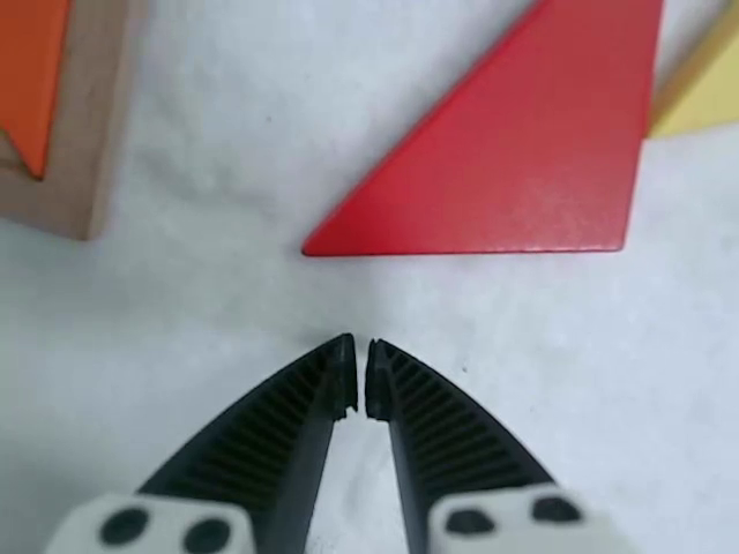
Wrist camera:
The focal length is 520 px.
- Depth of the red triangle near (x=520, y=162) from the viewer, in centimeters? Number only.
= 10.7
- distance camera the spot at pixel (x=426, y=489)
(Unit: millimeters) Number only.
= 81
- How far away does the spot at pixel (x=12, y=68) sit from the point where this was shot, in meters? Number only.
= 0.096
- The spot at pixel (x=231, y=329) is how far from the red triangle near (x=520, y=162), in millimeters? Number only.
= 76
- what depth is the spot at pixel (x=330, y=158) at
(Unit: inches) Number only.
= 4.3
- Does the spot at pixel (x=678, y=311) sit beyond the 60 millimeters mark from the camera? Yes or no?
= yes
